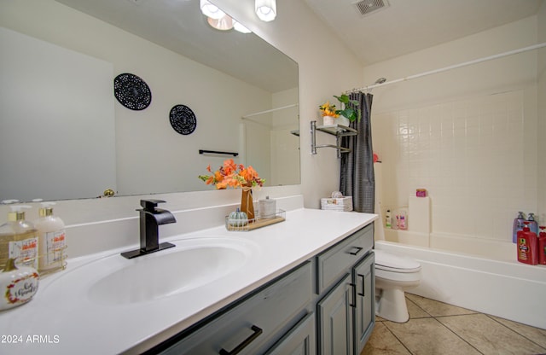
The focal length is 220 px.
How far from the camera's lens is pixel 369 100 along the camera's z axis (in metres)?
2.28

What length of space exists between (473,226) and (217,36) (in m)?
2.90

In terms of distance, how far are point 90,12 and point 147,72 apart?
0.23m

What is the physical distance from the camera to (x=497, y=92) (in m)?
2.21

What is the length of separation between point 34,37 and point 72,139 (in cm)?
31

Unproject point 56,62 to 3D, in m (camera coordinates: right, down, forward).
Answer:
(-0.67, -0.36, 0.69)

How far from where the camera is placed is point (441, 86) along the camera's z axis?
2.48 metres

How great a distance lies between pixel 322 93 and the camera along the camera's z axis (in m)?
2.02

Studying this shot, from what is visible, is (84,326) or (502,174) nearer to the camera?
(84,326)

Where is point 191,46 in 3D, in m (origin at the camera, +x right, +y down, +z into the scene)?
(-0.39, -0.63, 1.08)

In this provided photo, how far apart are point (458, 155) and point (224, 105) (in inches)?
100

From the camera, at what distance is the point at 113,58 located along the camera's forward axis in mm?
811

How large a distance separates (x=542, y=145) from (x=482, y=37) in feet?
3.95

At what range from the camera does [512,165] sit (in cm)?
215

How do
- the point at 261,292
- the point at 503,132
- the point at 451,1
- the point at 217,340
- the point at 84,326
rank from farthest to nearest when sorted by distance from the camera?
the point at 503,132, the point at 451,1, the point at 261,292, the point at 217,340, the point at 84,326

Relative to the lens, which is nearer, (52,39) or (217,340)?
(217,340)

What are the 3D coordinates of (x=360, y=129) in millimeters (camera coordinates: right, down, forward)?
(865, -477, 2215)

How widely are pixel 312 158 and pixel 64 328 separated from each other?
172 cm

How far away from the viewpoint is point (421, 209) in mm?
2525

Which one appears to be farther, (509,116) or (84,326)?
(509,116)

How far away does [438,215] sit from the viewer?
2.50 metres

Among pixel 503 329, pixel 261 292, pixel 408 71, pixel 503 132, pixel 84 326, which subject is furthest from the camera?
pixel 408 71

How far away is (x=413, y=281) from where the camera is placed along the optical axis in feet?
5.01
